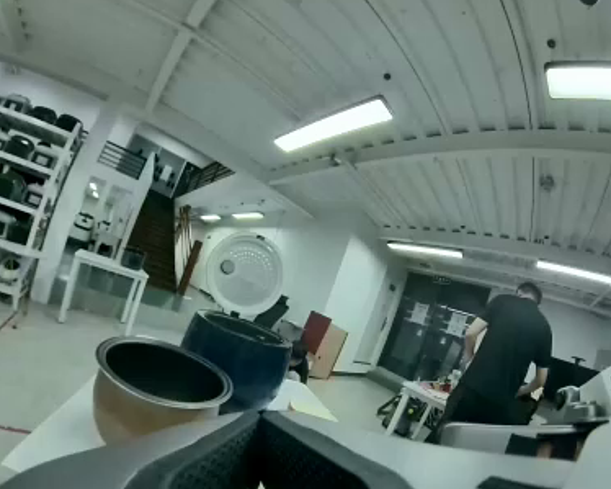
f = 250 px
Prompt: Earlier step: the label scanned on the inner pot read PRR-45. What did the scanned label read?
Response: PRR-45

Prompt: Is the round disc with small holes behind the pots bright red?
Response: No, the round disc with small holes is whitish, not red.

Prompt: Which one's nearer, point (250, 242) or point (102, 329)? Use a full sentence.
Response: Of point (250, 242) and point (102, 329), the lower depth value goes to point (250, 242).

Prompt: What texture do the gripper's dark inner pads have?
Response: The dark pads have a bumpy, dotted texture.

Prompt: From where the camera sits, does point (329, 267) lie nearer than the pot near (160, 383)? Yes or no?
Response: no

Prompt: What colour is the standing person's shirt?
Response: The person's shirt is black.

